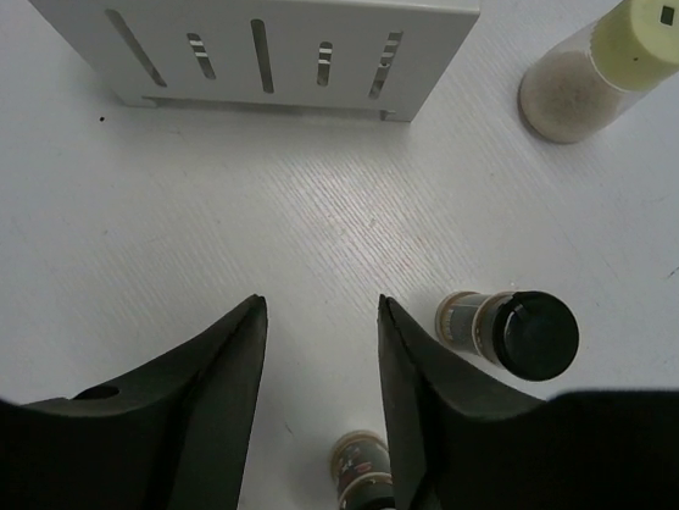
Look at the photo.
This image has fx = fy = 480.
The spot at pixel [491, 34] sits 333 millimeters from the camera.
The camera is separated from the spot at pixel [610, 16] by 245 millimeters.
The distance separating the spot at pixel [231, 243] and the spot at pixel [22, 51] is roughly 184 millimeters.
The straight-line distance between the spot at pixel [491, 34] and the spot at pixel [349, 21] is 173 millimeters.
In this image, the depth of the spot at pixel [349, 21] is roughly 205 millimeters.
Straight-line distance, the spot at pixel [109, 140] to the spot at pixel [621, 134]: 351 millimeters.
The distance between the lens and the spot at pixel [231, 243] is 310 millimeters.
